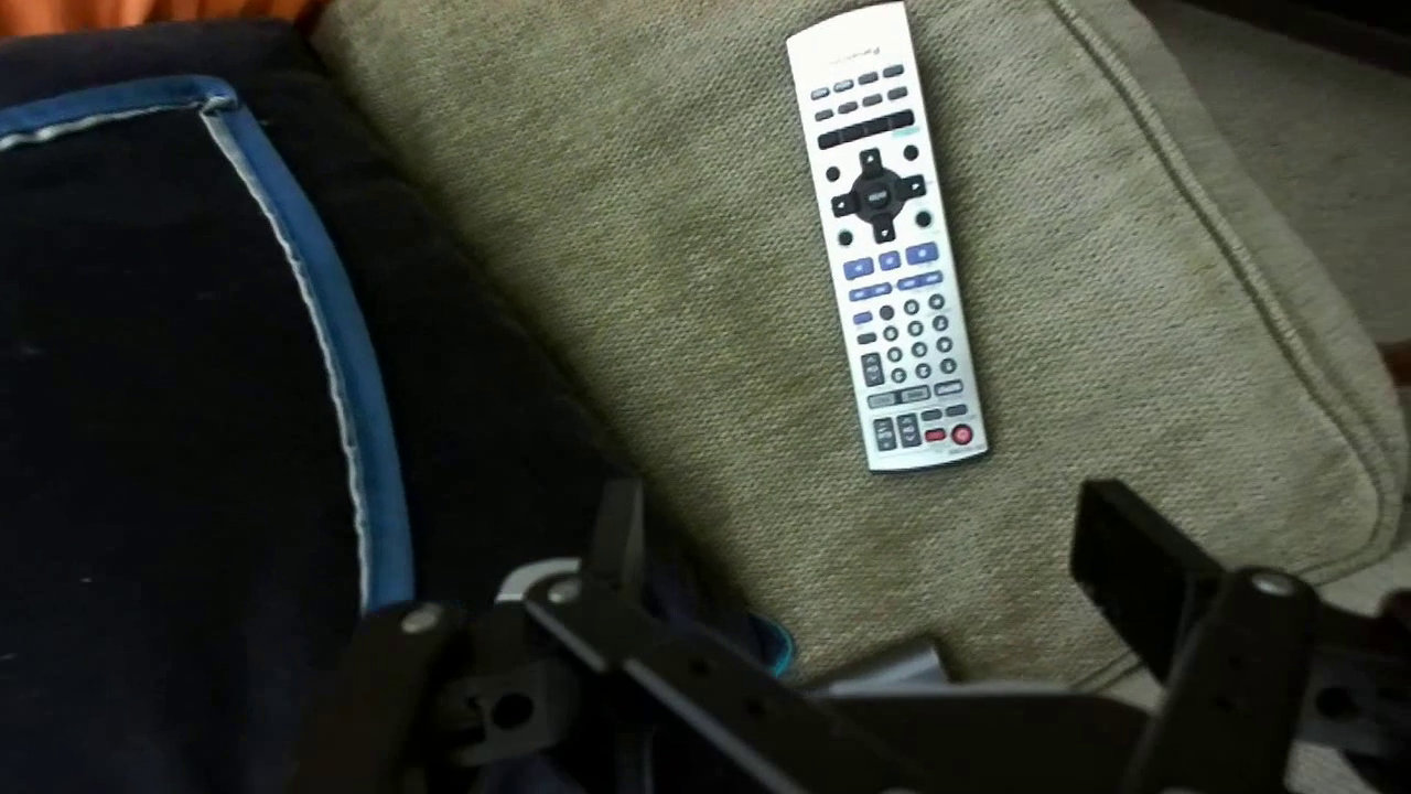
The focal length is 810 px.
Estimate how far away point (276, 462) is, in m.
0.244
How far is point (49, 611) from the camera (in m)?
0.204
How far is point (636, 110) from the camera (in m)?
0.384
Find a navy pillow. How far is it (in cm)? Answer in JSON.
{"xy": [165, 364], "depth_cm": 24.5}
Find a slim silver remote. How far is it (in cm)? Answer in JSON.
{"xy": [890, 247], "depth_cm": 33.8}
